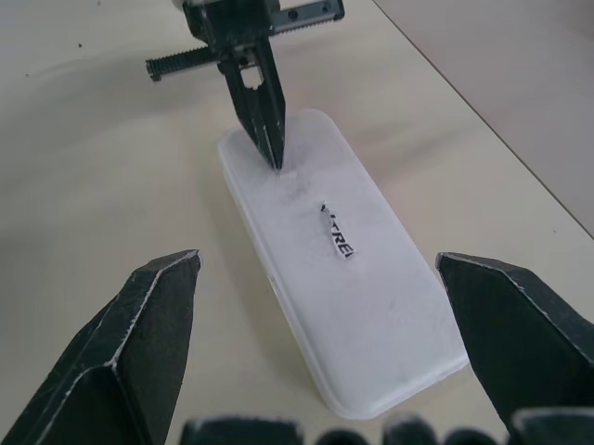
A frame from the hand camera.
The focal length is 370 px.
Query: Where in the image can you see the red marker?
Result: not in this picture
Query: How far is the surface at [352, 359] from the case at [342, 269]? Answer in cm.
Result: 4.8
